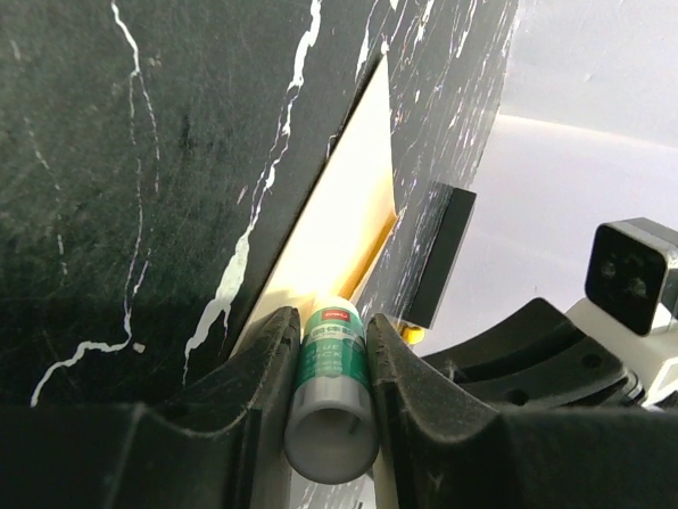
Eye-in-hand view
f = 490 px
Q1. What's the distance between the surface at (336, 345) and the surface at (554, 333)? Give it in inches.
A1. 5.1 in

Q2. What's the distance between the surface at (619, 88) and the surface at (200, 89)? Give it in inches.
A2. 29.3 in

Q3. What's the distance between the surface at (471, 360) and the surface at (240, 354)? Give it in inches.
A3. 5.2 in

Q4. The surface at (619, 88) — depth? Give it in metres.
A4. 0.671 m

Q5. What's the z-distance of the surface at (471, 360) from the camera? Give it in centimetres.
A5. 20.9 cm

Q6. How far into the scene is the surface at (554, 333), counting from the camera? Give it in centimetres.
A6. 21.2 cm

